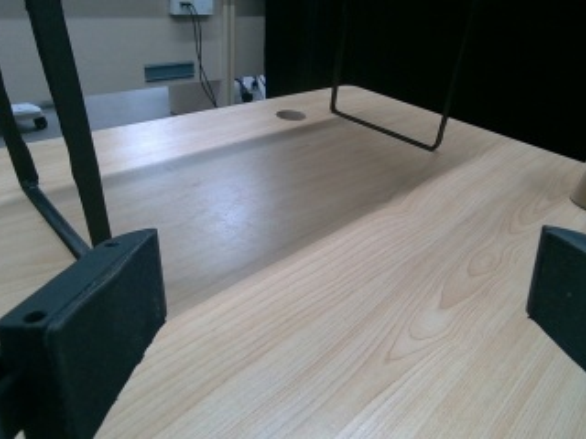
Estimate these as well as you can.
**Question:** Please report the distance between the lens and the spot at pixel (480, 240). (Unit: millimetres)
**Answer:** About 465 mm from the camera.

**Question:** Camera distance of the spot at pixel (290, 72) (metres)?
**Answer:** The spot at pixel (290, 72) sits about 1.763 m away.

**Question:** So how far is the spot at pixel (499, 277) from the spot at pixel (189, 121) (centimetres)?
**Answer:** Approximately 55.3 cm.

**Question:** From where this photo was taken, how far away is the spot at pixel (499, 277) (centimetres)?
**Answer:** The camera is 40.9 cm from the spot at pixel (499, 277).

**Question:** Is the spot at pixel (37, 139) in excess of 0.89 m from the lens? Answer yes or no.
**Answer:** yes

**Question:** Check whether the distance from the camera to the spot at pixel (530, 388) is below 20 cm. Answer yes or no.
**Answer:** no

